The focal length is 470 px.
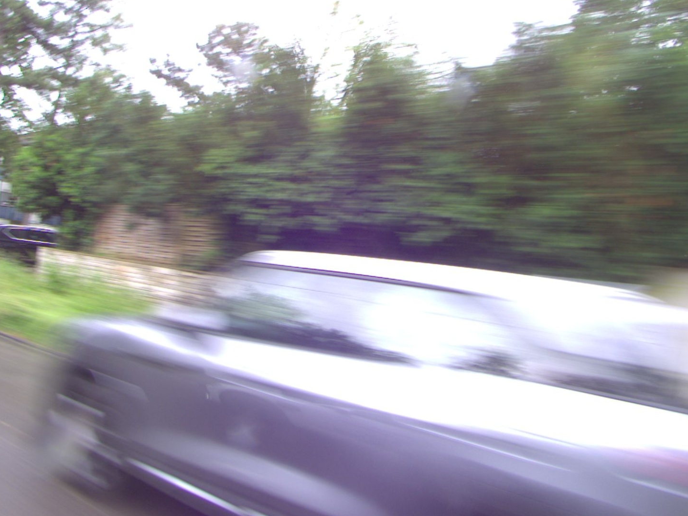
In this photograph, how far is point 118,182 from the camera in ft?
38.8

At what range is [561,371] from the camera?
2440mm

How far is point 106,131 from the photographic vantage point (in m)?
13.3

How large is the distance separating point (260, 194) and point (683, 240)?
7.00m

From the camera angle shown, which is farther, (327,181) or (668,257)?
(327,181)

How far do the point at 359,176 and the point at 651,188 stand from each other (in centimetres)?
419

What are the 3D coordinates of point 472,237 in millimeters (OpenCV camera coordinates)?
(2246, -339, 8322)

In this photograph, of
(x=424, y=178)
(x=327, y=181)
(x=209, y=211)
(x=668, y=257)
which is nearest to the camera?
(x=668, y=257)

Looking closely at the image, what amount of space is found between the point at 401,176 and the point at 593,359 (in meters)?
6.04

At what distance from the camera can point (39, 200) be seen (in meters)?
14.3

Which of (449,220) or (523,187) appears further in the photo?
(449,220)

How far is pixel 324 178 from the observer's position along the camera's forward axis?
9050 mm

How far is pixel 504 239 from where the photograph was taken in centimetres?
740

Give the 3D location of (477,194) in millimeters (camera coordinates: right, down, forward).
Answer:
(2028, -929, 7282)

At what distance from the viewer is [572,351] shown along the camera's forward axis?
6.13 feet

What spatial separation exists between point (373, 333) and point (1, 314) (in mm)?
7770

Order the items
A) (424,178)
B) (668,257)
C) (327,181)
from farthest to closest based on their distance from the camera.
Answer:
(327,181) → (424,178) → (668,257)

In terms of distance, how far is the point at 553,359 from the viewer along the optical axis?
2.13 meters

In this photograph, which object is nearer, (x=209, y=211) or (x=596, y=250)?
(x=596, y=250)

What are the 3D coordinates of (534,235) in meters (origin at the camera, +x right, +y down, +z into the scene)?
(2.73, -0.30, 6.83)

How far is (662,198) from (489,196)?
7.21ft

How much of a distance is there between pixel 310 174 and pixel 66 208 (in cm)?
972

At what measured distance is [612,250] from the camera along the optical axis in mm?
6806
